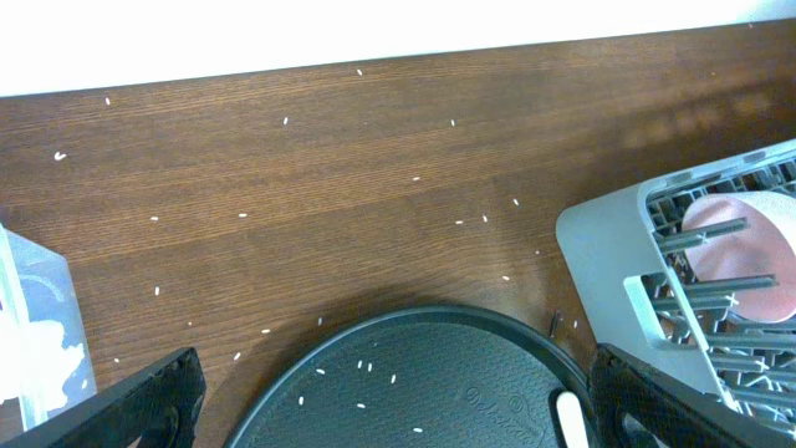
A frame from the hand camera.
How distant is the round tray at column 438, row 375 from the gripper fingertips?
Roughly 270 millimetres.

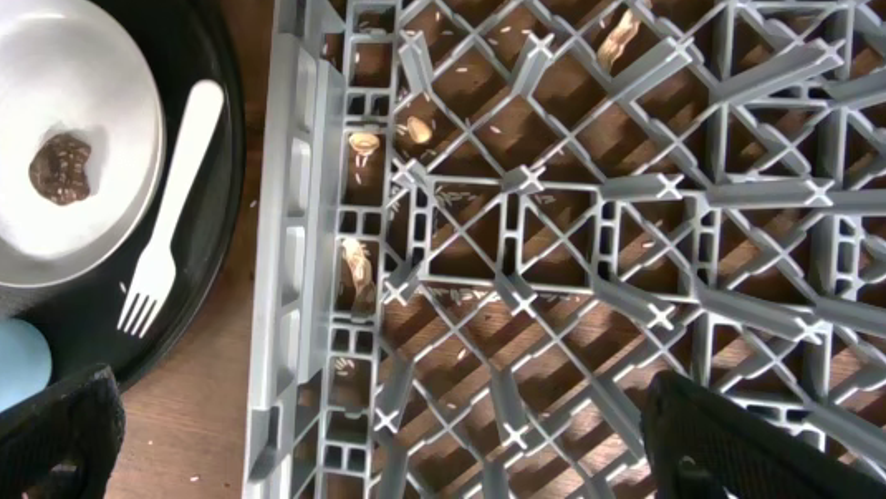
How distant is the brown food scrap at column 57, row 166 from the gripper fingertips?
Roughly 321 millimetres.

